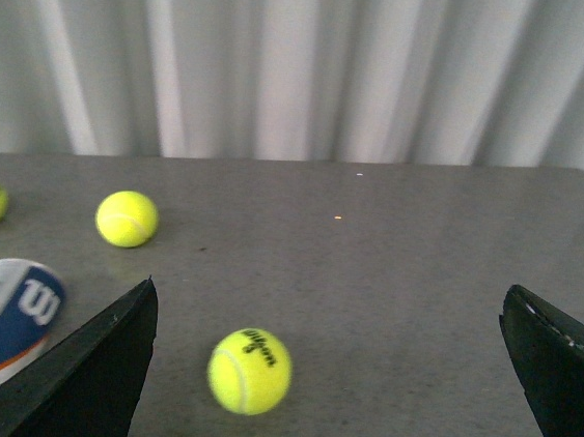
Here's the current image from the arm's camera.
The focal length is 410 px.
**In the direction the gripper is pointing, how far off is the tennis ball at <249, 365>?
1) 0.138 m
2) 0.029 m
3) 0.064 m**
1

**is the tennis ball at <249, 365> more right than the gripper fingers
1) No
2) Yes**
1

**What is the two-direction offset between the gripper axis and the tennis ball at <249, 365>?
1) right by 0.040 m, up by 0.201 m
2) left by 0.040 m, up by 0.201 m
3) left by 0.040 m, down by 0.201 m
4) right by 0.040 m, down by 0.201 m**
3

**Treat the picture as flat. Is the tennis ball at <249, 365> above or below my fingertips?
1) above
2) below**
2

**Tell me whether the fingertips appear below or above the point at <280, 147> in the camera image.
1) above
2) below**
2

